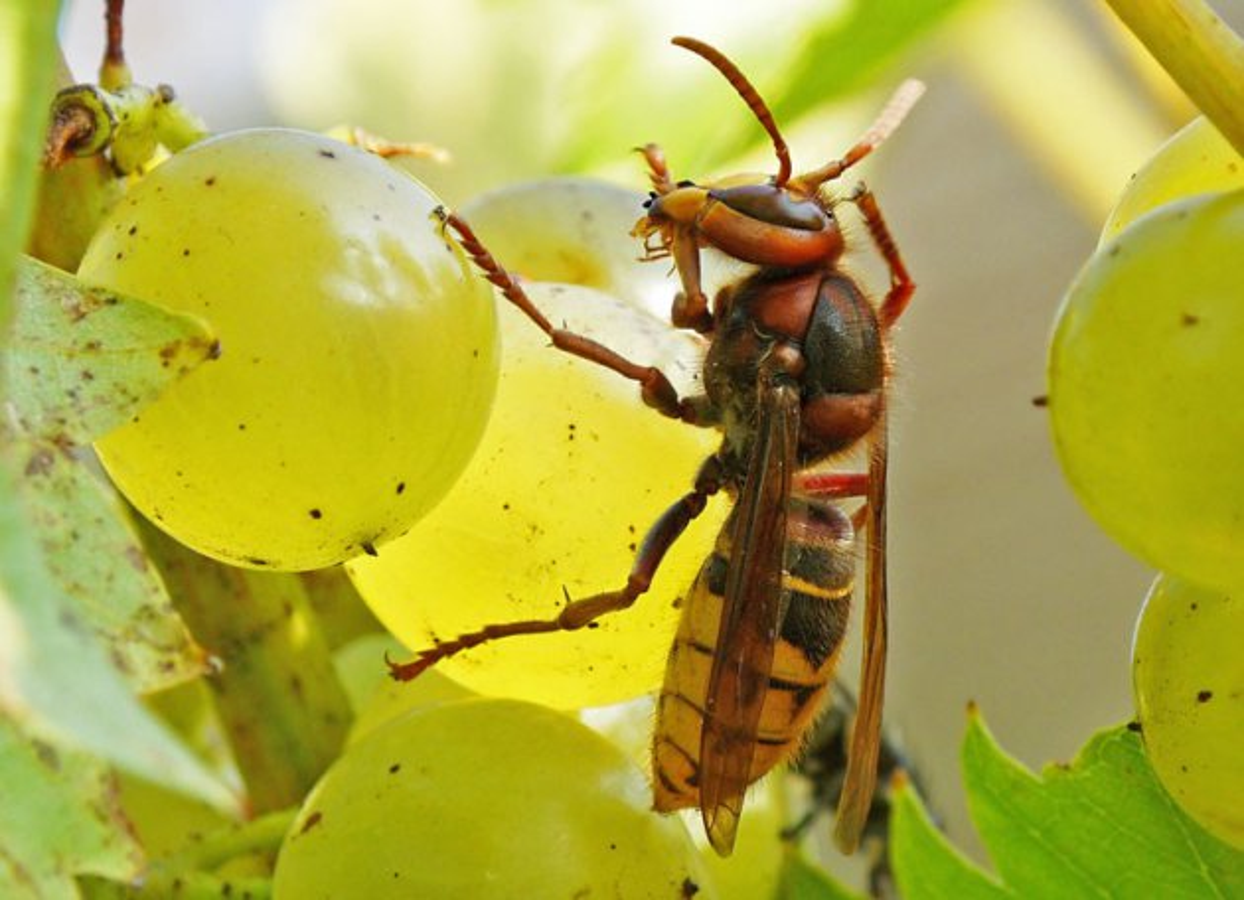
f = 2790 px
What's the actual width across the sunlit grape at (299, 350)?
Around 1.7 cm.
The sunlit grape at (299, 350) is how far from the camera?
Around 10.9 cm.
